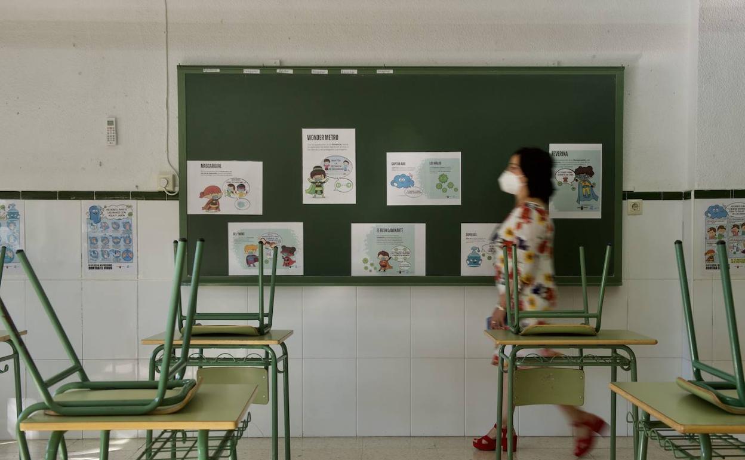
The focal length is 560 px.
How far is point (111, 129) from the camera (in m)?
3.04
